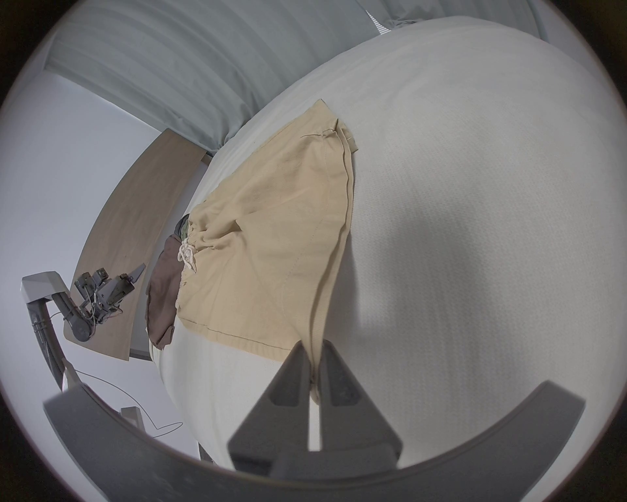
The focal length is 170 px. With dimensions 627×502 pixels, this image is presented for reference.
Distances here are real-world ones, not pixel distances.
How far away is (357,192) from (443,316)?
111mm

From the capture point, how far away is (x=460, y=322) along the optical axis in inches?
2.57

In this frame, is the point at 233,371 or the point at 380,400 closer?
the point at 380,400

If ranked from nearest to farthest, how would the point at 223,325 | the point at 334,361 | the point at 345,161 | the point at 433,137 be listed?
the point at 334,361, the point at 433,137, the point at 345,161, the point at 223,325

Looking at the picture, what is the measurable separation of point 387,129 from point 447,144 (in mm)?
66

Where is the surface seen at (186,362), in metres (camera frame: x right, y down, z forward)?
(-0.237, 0.207, 0.237)

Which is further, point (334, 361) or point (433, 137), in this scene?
point (433, 137)

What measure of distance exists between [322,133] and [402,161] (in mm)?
88

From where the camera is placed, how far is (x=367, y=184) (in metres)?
0.134

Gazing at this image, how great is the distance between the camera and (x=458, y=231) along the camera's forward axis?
3.11 inches

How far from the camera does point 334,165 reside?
150mm

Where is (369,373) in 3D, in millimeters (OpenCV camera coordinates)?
(33, 72, 84)

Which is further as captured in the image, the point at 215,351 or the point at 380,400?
the point at 215,351

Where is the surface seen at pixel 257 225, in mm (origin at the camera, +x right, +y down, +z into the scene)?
(-57, -27, 166)

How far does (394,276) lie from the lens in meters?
0.097

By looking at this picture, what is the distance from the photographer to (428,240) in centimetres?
9.0

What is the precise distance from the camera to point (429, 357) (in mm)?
69

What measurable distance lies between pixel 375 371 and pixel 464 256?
0.271 ft

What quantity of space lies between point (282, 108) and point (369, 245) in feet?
2.055

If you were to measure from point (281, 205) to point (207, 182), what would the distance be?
765 mm

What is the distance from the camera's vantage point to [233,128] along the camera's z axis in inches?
38.74

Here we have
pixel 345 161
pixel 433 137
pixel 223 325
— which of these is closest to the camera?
pixel 433 137

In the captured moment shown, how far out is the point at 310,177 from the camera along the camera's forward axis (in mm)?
164
